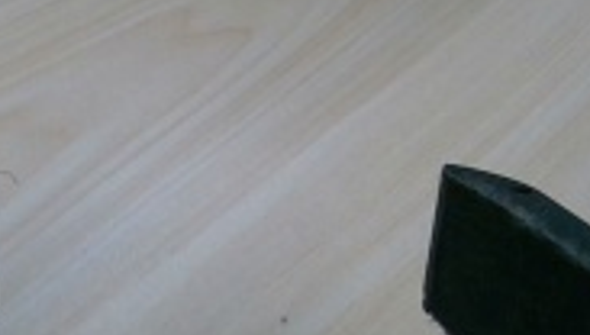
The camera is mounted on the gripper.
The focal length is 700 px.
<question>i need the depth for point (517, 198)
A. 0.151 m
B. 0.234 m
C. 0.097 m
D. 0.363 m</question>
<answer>C.</answer>
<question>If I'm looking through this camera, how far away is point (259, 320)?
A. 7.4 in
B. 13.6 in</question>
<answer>A.</answer>
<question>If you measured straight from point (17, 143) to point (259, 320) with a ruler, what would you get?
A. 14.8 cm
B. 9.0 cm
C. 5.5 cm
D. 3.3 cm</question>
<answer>B.</answer>
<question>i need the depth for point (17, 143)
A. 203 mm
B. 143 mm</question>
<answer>A.</answer>
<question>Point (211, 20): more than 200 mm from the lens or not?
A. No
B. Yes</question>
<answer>B.</answer>
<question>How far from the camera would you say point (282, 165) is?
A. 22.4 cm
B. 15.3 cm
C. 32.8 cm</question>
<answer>A.</answer>
